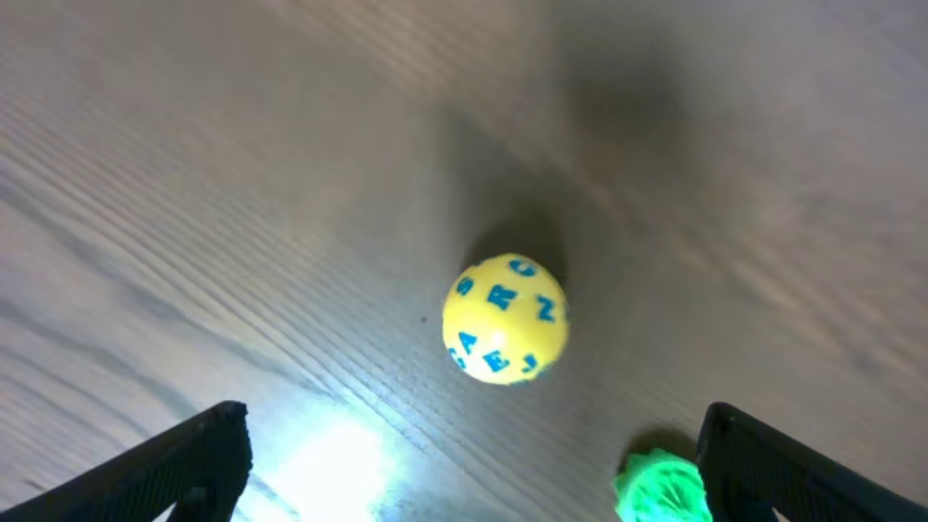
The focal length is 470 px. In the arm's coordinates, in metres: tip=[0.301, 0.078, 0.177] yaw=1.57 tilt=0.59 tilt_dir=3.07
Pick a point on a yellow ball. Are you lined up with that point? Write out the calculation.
Yellow ball: pixel (506, 318)
Spot straight below the gripper: (449, 358)
Offset right in the picture: about 0.025 m
Offset up in the picture: about 0.023 m
Picture right, in the arm's axes = (cos(yaw), sin(yaw)) = (cos(1.57), sin(1.57)) = (0.001, 1.000)
Picture up, in the arm's axes = (-sin(yaw), cos(yaw)) = (-1.000, 0.001)
Move = offset right * picture right + offset up * picture up = 0.025 * (0.001, 1.000) + 0.023 * (-1.000, 0.001) = (-0.023, 0.025) m
Goal = tip + move = (0.301, 0.078) + (-0.023, 0.025) = (0.278, 0.103) m
Length of the move = sqrt((-0.023)^2 + 0.025^2) = 0.034 m
Lined up (within 0.02 m)? 0.034 >= 0.02, so no
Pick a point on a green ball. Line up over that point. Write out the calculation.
Green ball: pixel (666, 486)
Spot straight below the gripper: (449, 358)
Offset right in the picture: about 0.117 m
Offset up in the picture: about -0.065 m
Picture right, in the arm's axes = (cos(yaw), sin(yaw)) = (cos(1.57), sin(1.57)) = (0.001, 1.000)
Picture up, in the arm's axes = (-sin(yaw), cos(yaw)) = (-1.000, 0.001)
Move = offset right * picture right + offset up * picture up = 0.117 * (0.001, 1.000) + (-0.065) * (-1.000, 0.001) = (0.065, 0.117) m
Goal = tip + move = (0.301, 0.078) + (0.065, 0.117) = (0.366, 0.195) m
Length of the move = sqrt(0.065^2 + 0.117^2) = 0.134 m
Lined up already (within 0.02 m)? 0.134 >= 0.02, so no
